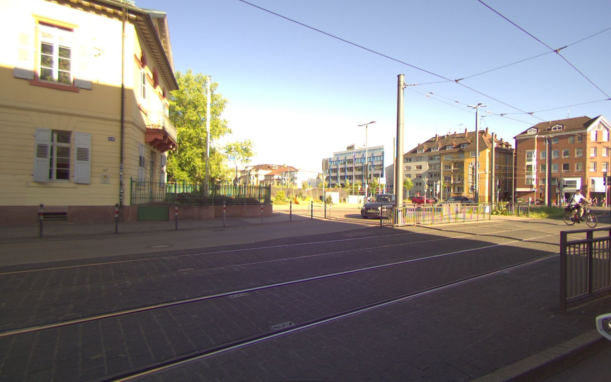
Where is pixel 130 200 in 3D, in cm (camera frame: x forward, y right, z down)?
(1427, -807, 29)

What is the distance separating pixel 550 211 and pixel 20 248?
1168 inches

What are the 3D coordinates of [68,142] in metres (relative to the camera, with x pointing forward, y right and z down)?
(12.91, -9.88, -2.03)

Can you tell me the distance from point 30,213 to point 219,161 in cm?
4689

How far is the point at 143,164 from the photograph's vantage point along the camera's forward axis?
16.6 m

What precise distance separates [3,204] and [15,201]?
34 centimetres

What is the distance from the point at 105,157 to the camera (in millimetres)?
13480

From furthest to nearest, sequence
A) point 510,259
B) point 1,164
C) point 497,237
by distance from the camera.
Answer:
1. point 1,164
2. point 497,237
3. point 510,259

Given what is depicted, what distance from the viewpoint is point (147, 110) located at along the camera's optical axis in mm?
16332

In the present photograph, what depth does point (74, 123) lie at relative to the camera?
12.9m

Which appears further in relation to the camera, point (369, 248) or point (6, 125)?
point (6, 125)

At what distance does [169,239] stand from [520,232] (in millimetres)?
11905

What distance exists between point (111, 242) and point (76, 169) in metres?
6.38

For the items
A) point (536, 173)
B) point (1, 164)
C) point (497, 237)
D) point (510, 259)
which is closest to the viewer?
point (510, 259)

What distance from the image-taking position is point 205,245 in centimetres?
787

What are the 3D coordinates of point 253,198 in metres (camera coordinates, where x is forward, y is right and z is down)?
(18.93, -3.28, 0.30)

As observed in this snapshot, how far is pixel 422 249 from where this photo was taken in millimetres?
7753

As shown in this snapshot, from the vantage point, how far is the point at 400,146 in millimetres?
13806

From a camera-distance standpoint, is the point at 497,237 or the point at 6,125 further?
the point at 6,125

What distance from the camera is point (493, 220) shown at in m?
16.4

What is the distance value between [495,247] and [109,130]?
15.0 meters

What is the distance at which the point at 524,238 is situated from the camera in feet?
33.1

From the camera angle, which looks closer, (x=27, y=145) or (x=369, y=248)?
(x=369, y=248)
